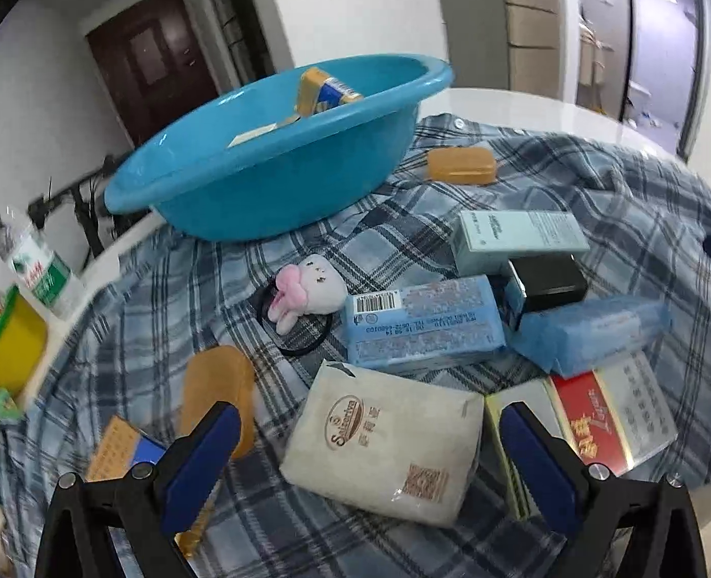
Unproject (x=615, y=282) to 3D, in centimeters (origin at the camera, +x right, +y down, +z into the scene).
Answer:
(17.2, -0.8, 15.6)

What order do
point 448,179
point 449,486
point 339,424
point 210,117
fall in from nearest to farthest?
point 449,486, point 339,424, point 448,179, point 210,117

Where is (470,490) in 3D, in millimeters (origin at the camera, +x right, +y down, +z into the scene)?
(50, 88, 110)

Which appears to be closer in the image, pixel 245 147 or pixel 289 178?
pixel 245 147

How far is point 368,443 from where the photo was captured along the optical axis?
0.113 m

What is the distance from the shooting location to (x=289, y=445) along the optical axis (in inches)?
4.64

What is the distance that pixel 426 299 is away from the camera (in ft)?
0.507

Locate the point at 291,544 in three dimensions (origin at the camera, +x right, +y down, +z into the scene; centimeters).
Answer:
(-3.2, 11.7, 10.8)

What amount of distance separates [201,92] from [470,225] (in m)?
4.149

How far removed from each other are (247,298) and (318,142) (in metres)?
0.113

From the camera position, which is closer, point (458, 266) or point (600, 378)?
point (600, 378)

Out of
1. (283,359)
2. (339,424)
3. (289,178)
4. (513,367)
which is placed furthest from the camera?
(289,178)

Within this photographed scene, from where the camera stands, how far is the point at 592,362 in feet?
0.329

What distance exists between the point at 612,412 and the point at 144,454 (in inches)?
9.27

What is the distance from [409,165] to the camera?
0.930 ft

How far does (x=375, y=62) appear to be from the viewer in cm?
31.8

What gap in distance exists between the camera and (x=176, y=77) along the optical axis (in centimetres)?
263.9

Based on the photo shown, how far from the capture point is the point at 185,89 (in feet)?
9.179

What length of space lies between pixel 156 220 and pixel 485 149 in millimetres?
400

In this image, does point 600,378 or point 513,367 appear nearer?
point 600,378

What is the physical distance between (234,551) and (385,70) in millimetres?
454

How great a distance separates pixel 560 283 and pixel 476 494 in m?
0.109

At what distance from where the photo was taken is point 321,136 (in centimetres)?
14.7
